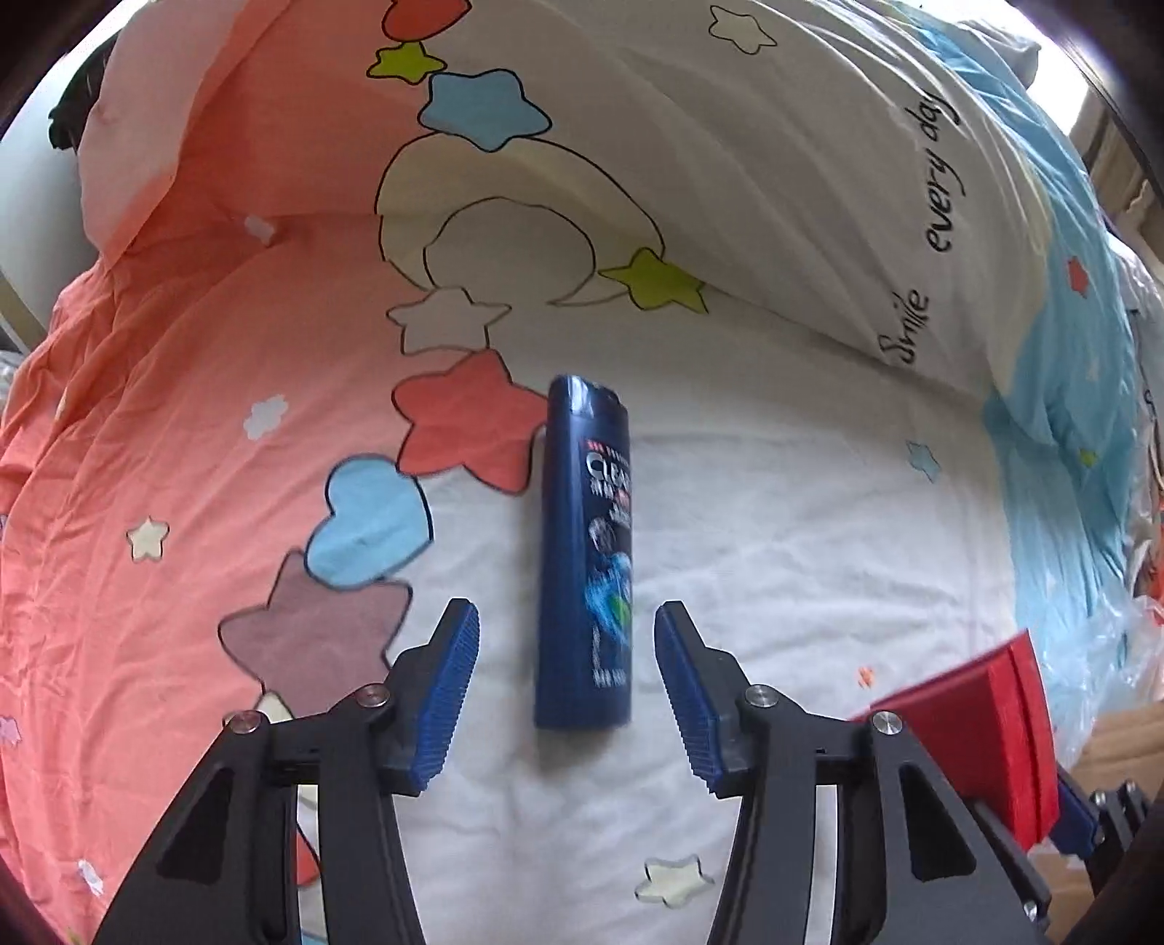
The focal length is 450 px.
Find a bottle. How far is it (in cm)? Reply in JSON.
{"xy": [583, 611], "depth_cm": 14.7}
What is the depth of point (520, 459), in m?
0.201
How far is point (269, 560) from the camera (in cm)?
17.1
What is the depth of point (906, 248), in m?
0.166
